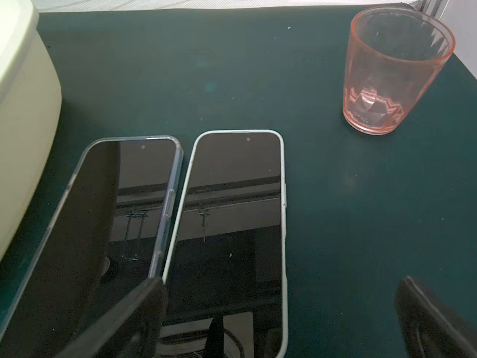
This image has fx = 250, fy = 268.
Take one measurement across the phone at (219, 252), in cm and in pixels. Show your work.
Real span ≈ 7.7 cm
Opposite edges: (168, 252), (284, 252)
Span in pixels = 284 - 168 = 116 px
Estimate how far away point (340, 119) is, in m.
0.249
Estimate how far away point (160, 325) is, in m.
0.098
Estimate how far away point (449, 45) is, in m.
0.180
